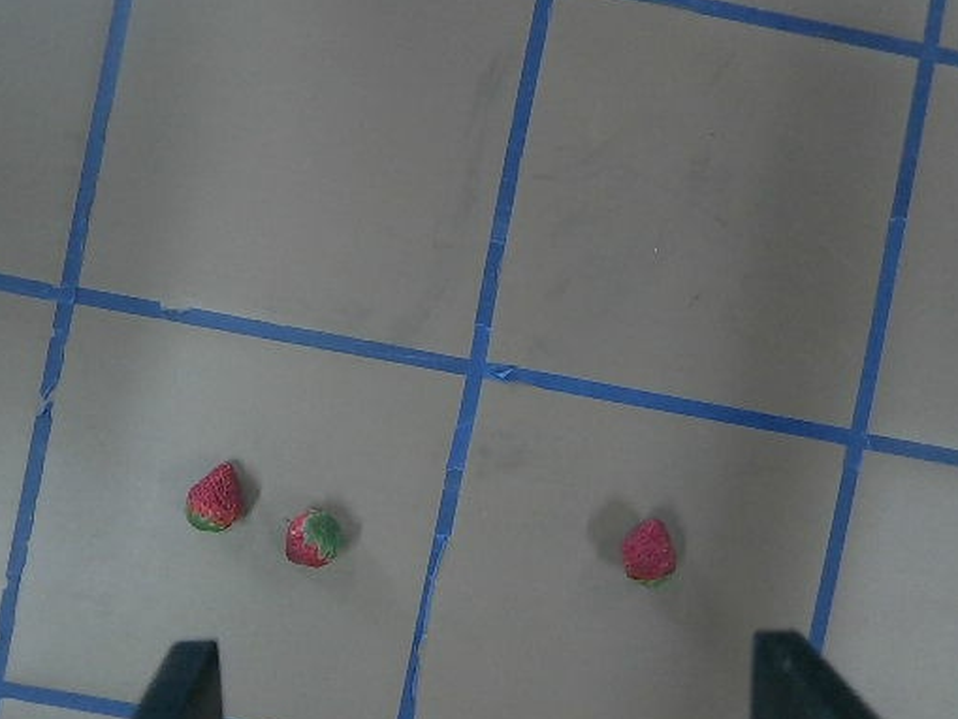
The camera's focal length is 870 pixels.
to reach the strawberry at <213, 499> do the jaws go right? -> no
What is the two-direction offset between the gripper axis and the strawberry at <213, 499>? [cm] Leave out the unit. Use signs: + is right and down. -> (-13, 7)
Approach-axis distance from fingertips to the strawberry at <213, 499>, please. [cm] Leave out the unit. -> 33
